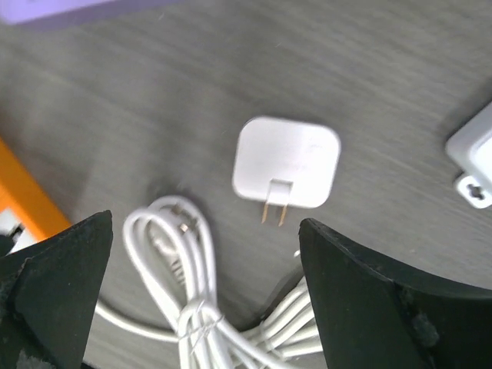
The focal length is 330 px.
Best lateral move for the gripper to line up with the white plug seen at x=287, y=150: right.
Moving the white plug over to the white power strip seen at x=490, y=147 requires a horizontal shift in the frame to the right.
